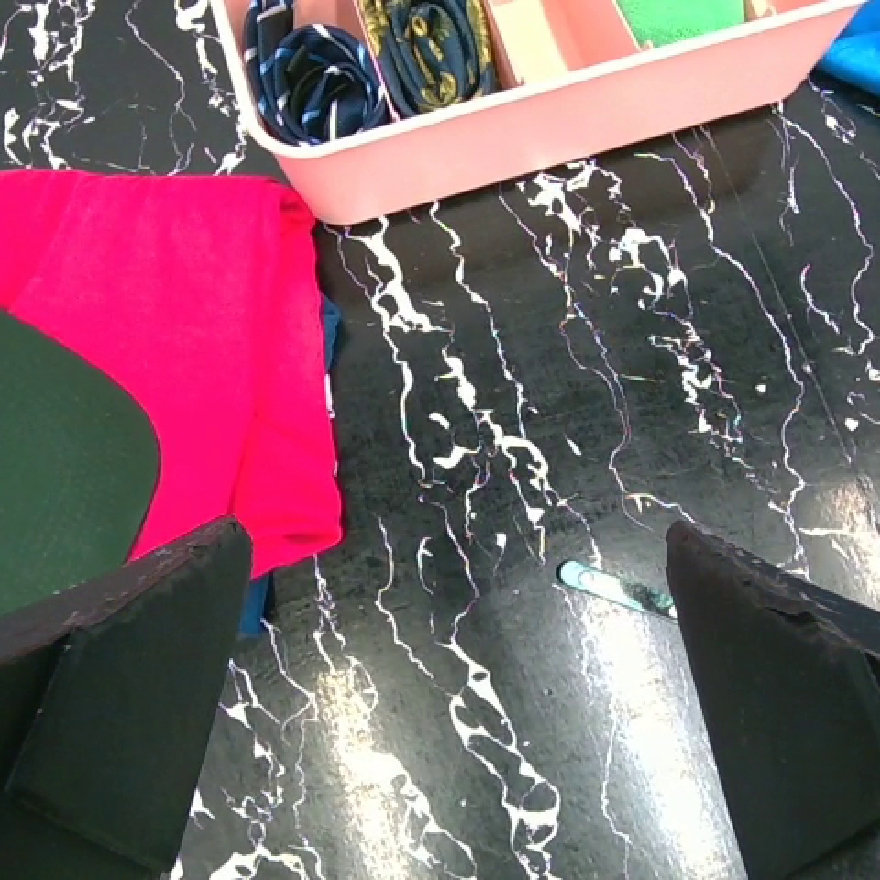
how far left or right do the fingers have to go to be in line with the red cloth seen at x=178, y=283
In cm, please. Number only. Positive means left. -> +14
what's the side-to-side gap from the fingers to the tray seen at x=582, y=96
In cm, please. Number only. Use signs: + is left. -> -5
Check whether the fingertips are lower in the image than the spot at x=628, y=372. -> yes
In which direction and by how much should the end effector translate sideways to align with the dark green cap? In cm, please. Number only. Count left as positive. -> +20
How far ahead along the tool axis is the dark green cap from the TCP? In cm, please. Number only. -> 11
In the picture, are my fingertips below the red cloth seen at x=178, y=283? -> yes
